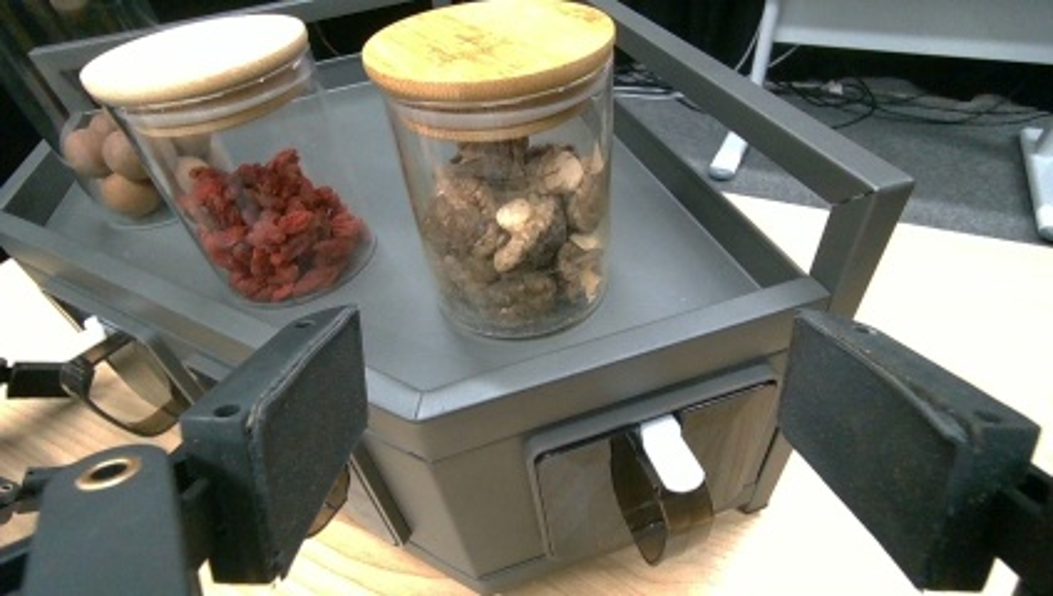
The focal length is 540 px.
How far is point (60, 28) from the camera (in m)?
0.201
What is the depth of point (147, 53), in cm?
17.0
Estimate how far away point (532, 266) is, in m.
0.160
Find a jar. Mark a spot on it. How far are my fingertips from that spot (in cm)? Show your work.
Where the fingertips would meet: pixel (567, 339), depth ≈ 11.2 cm
Jar: pixel (488, 70), depth ≈ 12.4 cm
Forward = object depth - fingertip depth = 12.4 - 11.2 = 1.2 cm
Right of the fingertips ≈ -1.7 cm
Down from the fingertips ≈ -6.1 cm
Total distance = sqrt(forward^2 + right^2 + down^2) = sqrt(1.2^2 + (-1.7)^2 + (-6.1)^2) = 6.4 cm
